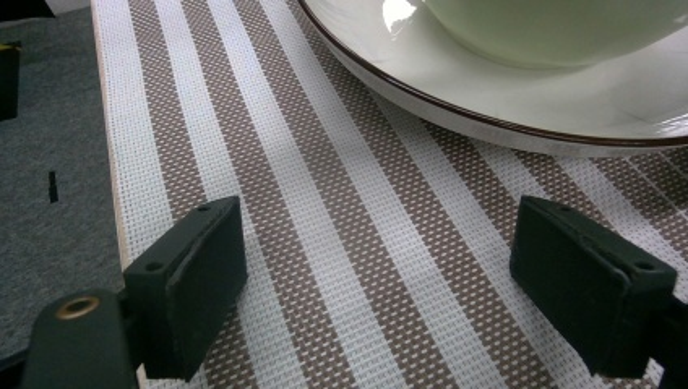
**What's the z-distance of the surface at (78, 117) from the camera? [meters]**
0.99

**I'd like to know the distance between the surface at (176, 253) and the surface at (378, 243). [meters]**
0.06

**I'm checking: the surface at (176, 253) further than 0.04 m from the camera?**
yep

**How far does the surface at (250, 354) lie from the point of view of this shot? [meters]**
0.09

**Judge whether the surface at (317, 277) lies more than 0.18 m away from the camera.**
nope

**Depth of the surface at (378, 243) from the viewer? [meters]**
0.11

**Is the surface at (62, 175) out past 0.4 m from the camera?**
yep

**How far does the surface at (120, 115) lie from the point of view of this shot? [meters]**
0.13

